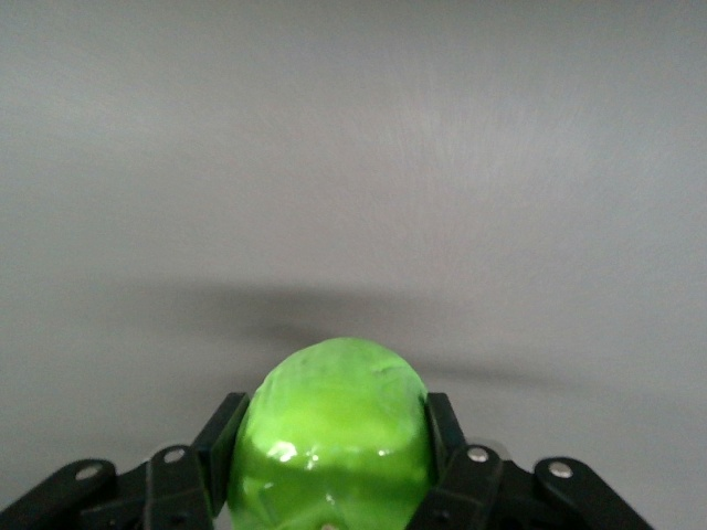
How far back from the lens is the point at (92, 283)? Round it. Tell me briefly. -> The point at (92, 283) lies at roughly 26cm from the camera.
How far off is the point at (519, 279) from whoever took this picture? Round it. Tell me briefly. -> The camera depth at the point at (519, 279) is 24cm.
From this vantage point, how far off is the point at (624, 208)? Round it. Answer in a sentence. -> The picture puts the point at (624, 208) at a depth of 24cm.
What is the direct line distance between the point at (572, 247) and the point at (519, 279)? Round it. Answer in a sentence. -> As the crow flies, the point at (572, 247) to the point at (519, 279) is 3cm.
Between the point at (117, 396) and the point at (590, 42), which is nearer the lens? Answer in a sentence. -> Between the point at (117, 396) and the point at (590, 42), the nearer to the camera turns out to be the point at (590, 42).
